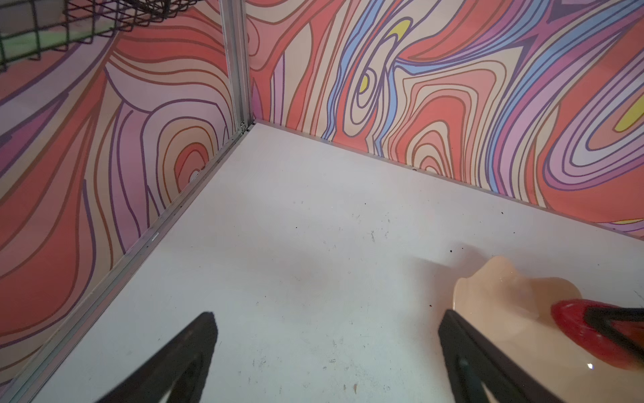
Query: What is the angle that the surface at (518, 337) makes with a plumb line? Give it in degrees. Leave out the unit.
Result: 73
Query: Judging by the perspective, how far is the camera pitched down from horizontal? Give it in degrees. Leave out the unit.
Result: 49
